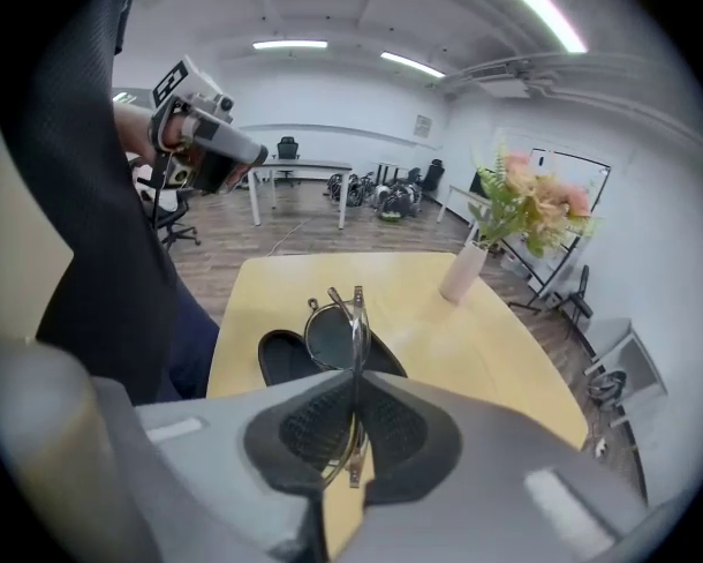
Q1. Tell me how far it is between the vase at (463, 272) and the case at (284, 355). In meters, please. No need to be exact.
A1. It comes to 0.34 m.

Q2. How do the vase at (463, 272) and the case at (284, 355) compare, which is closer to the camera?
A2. The case is closer to the camera.

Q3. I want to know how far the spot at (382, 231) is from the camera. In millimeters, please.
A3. 2419 mm, roughly.

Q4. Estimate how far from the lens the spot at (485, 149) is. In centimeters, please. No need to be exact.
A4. Estimated at 264 cm.

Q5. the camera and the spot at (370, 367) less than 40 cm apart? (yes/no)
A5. Yes

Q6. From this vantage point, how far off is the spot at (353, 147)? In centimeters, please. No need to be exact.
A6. About 385 cm from the camera.

